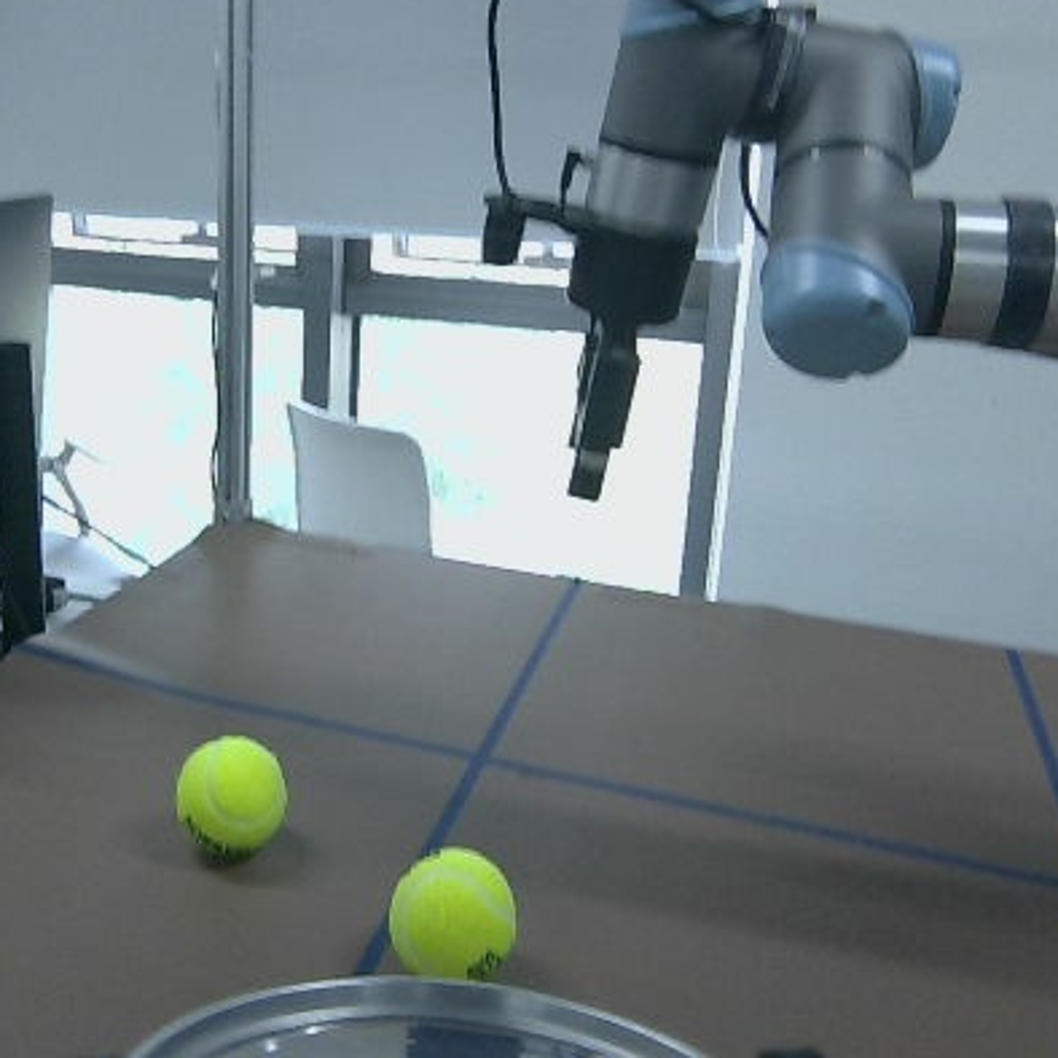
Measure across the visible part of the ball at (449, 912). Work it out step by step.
Physical size ≈ 6.4 cm
Edges: (390, 912), (514, 912)
Apparent size = 514 − 390 = 124 px
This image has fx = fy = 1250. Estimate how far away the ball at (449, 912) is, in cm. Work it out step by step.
Depth = focal length × physical size ÷ apparent size = 1250 × 6.4 ÷ 124 = 64.5 cm
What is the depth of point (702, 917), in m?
0.729
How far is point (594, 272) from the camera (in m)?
0.738
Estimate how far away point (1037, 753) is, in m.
0.943
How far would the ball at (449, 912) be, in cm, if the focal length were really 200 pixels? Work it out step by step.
Depth = focal length × physical size ÷ apparent size = 200 × 6.4 ÷ 124 = 10.3 cm
